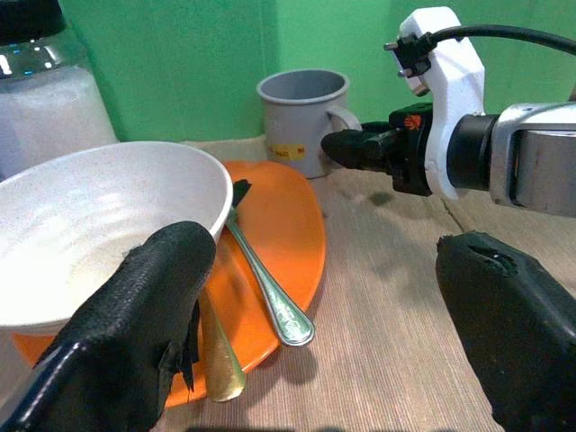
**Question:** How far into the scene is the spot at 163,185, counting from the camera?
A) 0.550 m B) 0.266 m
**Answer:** B

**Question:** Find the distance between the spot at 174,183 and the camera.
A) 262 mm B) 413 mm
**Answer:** A

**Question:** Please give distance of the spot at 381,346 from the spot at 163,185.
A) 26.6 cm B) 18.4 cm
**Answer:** B

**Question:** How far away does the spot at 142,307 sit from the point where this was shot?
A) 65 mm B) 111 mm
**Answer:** A

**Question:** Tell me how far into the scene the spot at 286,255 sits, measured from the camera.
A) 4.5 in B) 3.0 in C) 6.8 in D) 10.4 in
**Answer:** D

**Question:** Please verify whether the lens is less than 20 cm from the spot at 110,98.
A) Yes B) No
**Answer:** B

